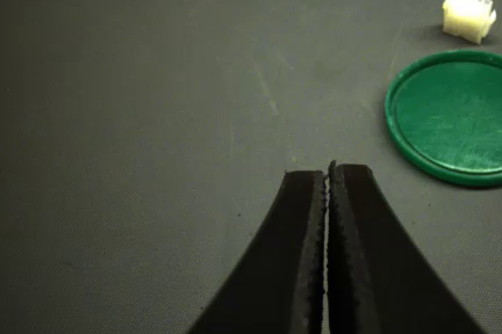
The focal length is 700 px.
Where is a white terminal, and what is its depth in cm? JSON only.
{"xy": [468, 15], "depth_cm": 36.9}
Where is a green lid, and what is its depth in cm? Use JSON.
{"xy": [473, 115], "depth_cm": 33.5}
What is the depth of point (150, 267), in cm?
29.7
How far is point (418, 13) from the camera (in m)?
0.395
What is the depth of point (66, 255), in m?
0.305
